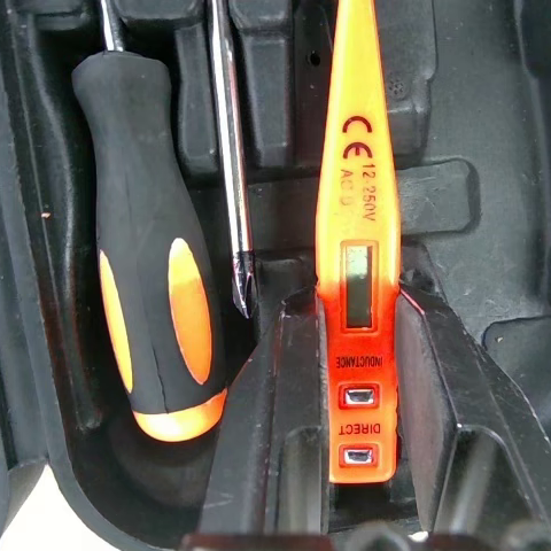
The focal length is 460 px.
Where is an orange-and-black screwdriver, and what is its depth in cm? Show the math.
Location: (158, 323)
Edges: (97, 228), (195, 212)
Size in the image = √((195 - 97)² + (228 - 212)²) = 99 px
Physical size ≈ 2.0 cm
Distance from the camera = focal length × physical size / size in the image = 460 × 2.0 / 99 = 9.3 cm
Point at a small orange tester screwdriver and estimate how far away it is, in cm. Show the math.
Location: (354, 206)
Edges: (315, 242), (401, 242)
Size in the image = 401 - 315 = 86 px
Physical size ≈ 1.7 cm
Distance from the camera = focal length × physical size / size in the image = 460 × 1.7 / 86 = 9.1 cm
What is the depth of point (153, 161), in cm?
9.4
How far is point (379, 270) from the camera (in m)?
0.089
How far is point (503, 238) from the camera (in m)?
0.119
